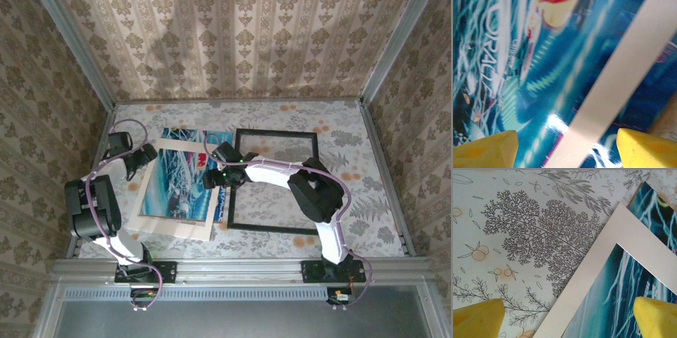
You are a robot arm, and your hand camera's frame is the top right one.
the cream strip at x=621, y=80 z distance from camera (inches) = 3.7
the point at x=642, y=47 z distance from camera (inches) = 3.5
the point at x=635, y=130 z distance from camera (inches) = 3.4
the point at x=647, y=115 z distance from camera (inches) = 3.5
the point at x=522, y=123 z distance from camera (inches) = 5.4
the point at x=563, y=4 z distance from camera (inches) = 4.3
